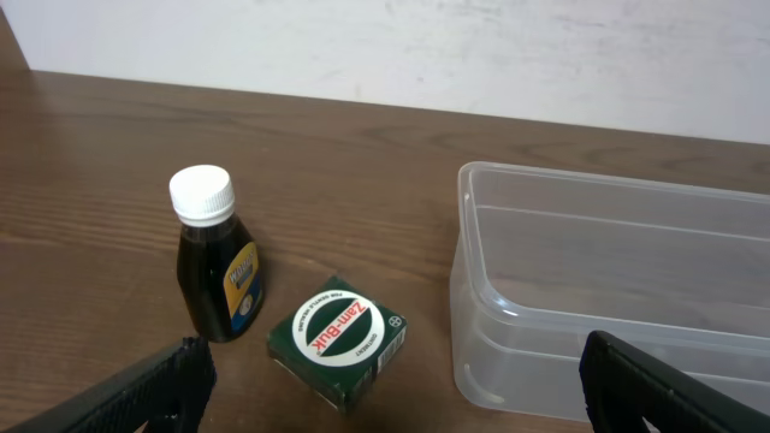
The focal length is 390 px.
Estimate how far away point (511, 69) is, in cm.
54.2
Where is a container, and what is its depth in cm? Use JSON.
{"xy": [629, 257], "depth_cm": 31.5}
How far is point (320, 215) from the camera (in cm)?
36.7
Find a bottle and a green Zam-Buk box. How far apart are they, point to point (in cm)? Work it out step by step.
Bottle: at (218, 260), depth ≈ 21.5 cm
Green Zam-Buk box: at (335, 342), depth ≈ 23.1 cm
Difference in the image plane ≈ 8.0 cm
Depth difference = 23.1 - 21.5 = 1.6 cm
Distance = √(difference in the image plane² + depth difference²) = √(8.0² + 1.6²) = 8.2 cm
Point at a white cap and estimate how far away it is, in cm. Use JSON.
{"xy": [199, 185], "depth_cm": 20.1}
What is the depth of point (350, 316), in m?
0.246
